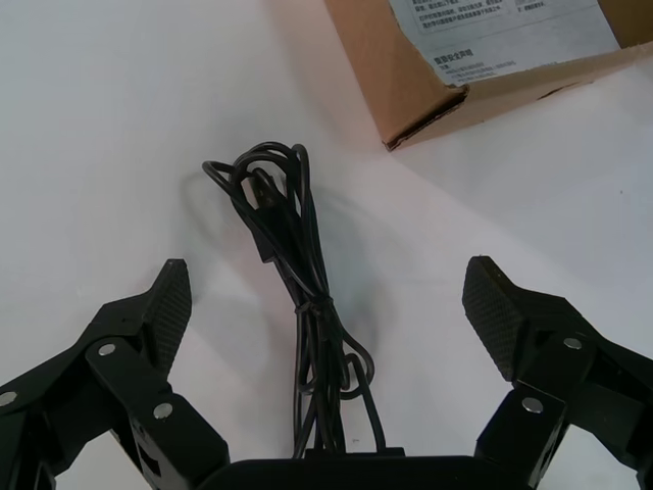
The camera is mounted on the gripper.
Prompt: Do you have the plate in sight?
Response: no

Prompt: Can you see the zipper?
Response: no

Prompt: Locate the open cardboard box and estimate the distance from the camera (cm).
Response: (404, 97), 16 cm

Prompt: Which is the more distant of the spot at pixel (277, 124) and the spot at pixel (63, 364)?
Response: the spot at pixel (277, 124)

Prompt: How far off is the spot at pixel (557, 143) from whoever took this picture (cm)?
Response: 24 cm

